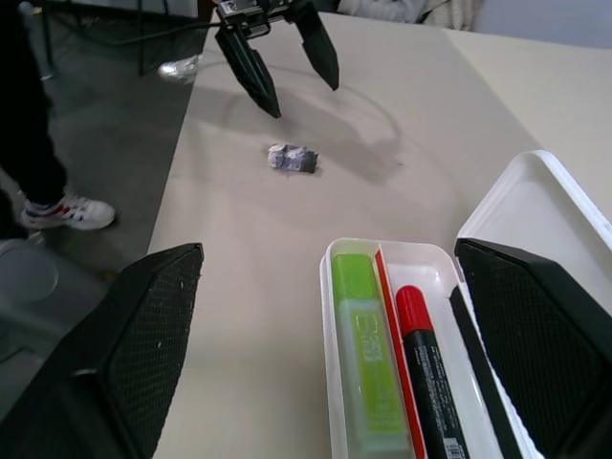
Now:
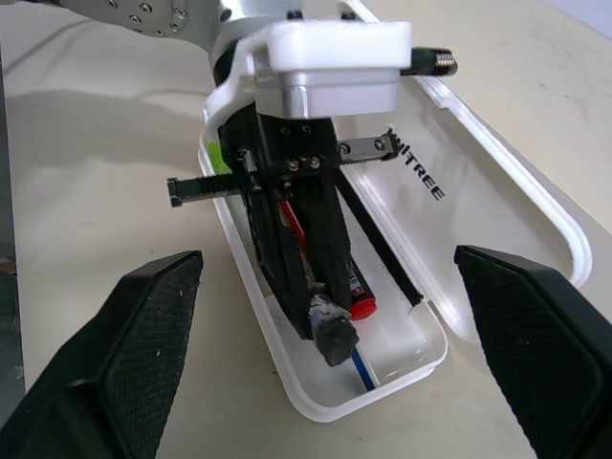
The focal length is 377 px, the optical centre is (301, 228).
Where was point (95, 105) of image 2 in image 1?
[240, 188]
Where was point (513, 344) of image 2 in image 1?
on the gripper
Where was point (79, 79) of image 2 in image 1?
[235, 160]
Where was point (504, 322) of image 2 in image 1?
on the gripper
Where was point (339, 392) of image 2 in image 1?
out of view
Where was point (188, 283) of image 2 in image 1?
on the gripper
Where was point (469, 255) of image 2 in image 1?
on the gripper
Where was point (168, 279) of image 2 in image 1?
on the gripper
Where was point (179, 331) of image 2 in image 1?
on the gripper
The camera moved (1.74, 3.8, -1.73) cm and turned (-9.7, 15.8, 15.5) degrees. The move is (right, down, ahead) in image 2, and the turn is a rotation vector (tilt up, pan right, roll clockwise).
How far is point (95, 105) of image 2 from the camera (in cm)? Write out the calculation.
Same point in image 1: (240, 188)
Lens distortion: small
Without the rotation = (240, 188) rotated by (9.7, -15.8, -15.5) degrees = (103, 151)
Shift in y = 151 - 105 = 46 px
Pixels from centre = 151 - 228 = -77 px
Depth = (focal length × move down - pixels from centre × move ahead) / shift = (377 × 3.8 - (-77) × (-1.73)) / 46 = (1432.6 - 133.21) / 46 = 1299.39 / 46 = 28.2 cm
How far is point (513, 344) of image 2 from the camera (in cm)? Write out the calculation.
Same point in image 1: it moves with the camera, so can't triangulate
Depth ≈ 7.5 cm
